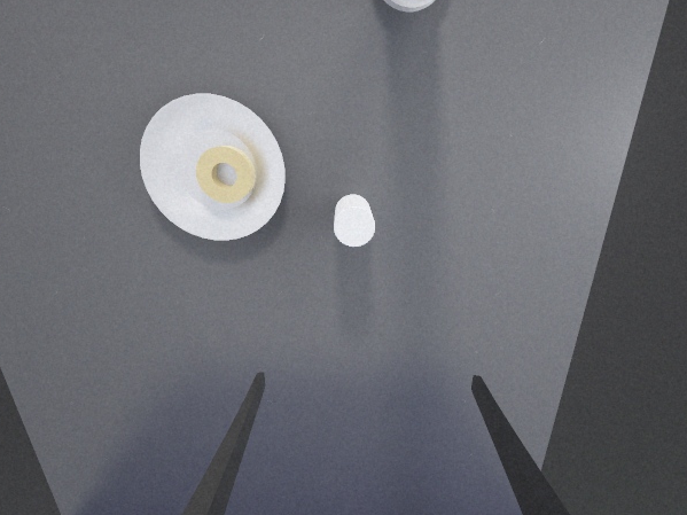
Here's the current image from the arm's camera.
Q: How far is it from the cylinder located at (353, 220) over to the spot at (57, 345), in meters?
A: roughly 0.526 metres
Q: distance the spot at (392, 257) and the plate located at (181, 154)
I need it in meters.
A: roughly 0.319 metres
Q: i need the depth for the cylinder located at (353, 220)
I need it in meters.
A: roughly 0.420 metres
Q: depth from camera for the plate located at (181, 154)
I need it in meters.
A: roughly 0.468 metres
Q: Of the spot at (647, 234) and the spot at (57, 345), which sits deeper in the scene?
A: the spot at (647, 234)
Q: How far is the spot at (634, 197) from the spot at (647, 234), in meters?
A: roughly 0.154 metres
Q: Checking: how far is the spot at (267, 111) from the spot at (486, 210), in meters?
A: roughly 0.324 metres
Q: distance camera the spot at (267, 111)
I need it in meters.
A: roughly 0.454 metres
